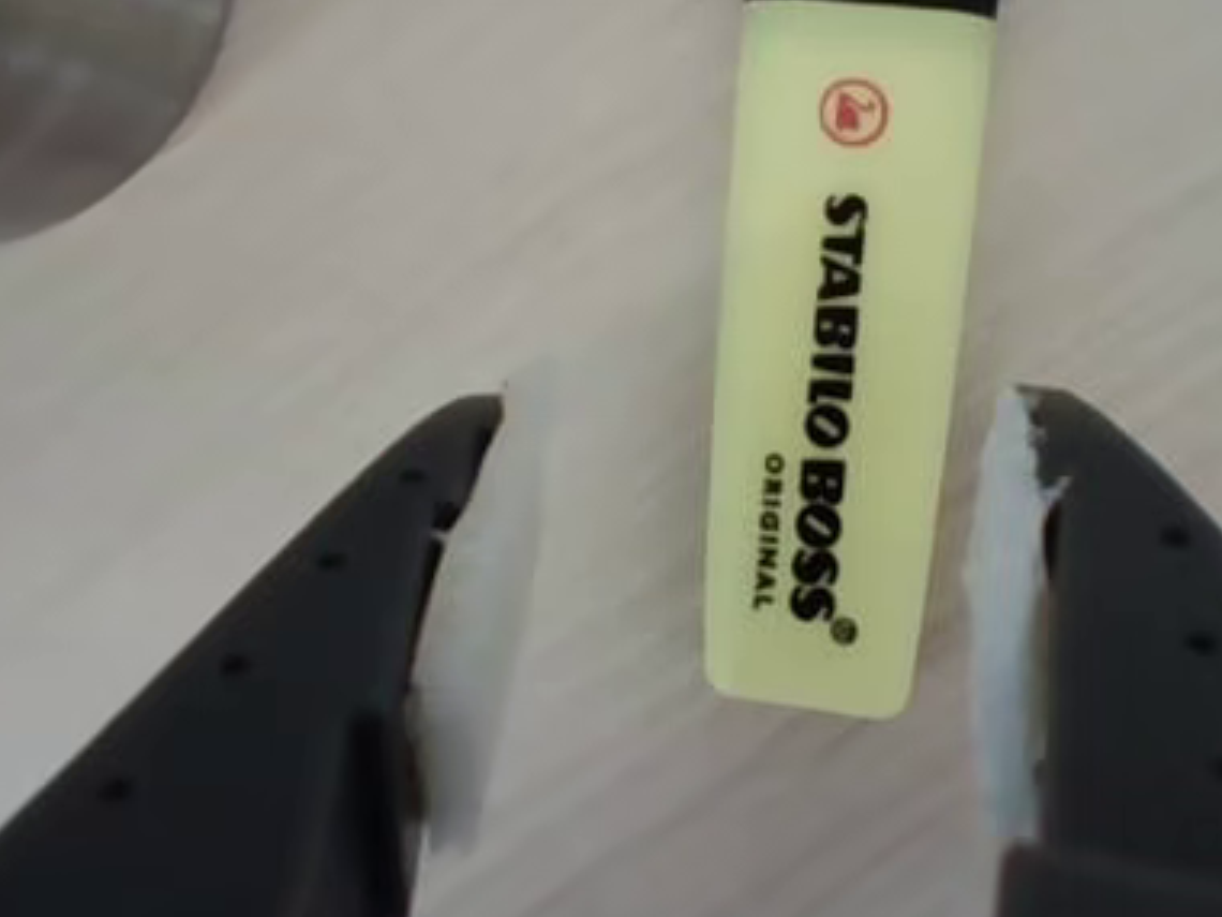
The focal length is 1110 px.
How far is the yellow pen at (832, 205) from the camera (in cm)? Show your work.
Actual size ~ 2.8 cm
Opposite edges: (730, 195), (973, 220)
Size in pixels = sqrt((973 - 730)**2 + (220 - 195)**2) = 244 px
Distance from the camera = focal length * actual size / size in pixels = 1110 * 2.8 / 244 = 12.7 cm
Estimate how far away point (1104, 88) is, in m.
0.140
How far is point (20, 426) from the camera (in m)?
0.167
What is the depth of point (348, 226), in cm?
15.6
